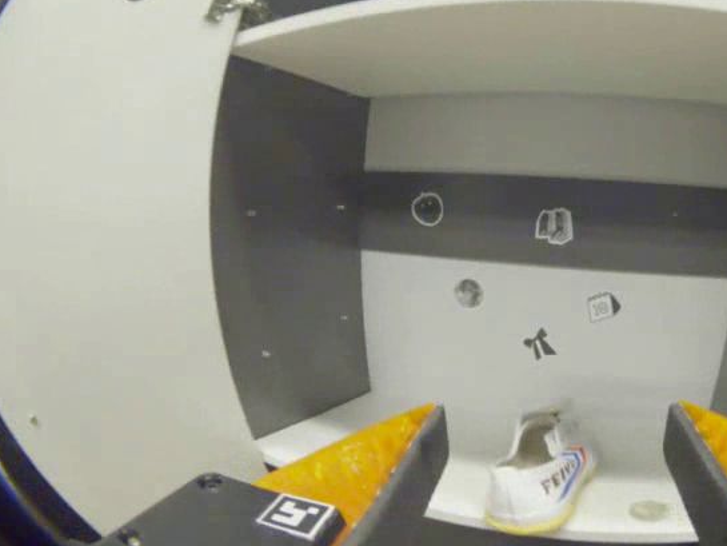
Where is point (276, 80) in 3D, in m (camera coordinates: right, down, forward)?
(-0.113, -0.218, 0.412)

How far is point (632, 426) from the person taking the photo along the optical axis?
1.466ft

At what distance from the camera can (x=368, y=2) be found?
10.50 inches

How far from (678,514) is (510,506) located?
6.20 inches

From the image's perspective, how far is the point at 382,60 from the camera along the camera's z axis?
15.04 inches

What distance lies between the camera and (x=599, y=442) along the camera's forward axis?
0.454 meters

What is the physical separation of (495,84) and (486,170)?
0.121 metres

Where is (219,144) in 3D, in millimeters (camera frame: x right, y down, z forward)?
(-144, -123, 365)

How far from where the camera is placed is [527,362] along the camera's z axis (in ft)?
1.674

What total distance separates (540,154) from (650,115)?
0.145 metres

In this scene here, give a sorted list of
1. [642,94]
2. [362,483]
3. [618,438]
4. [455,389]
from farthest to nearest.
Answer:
[455,389] → [618,438] → [642,94] → [362,483]

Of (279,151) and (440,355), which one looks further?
(440,355)

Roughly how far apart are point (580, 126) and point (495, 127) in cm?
10.7

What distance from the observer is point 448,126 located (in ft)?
1.688

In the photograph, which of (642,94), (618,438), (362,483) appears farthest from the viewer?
(618,438)

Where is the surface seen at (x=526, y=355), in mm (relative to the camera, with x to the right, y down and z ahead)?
(201, 123, 510)

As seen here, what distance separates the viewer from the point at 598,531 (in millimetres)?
254

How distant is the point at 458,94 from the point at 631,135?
0.753 feet

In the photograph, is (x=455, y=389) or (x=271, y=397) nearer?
(x=271, y=397)

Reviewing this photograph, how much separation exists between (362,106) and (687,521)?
65.3 cm

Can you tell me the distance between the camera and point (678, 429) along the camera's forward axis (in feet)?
0.345

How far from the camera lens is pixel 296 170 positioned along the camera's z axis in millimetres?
469
